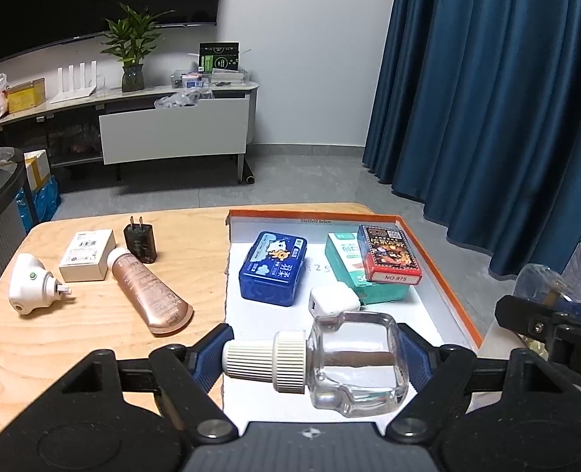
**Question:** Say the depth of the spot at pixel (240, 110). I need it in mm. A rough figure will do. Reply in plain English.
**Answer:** Around 1230 mm.

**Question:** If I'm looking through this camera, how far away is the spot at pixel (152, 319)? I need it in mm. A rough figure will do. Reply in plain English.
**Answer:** Somewhere near 295 mm.

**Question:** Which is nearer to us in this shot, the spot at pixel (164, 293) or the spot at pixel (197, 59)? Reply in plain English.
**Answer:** The nearer one is the spot at pixel (164, 293).

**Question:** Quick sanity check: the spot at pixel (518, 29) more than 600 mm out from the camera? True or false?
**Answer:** true

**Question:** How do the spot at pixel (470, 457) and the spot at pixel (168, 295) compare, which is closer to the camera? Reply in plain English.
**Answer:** Should be the spot at pixel (470, 457).

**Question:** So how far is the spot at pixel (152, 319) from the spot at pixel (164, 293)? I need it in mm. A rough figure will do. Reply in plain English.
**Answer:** 33 mm

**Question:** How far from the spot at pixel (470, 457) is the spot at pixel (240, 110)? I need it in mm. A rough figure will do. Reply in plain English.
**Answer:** approx 1322 mm

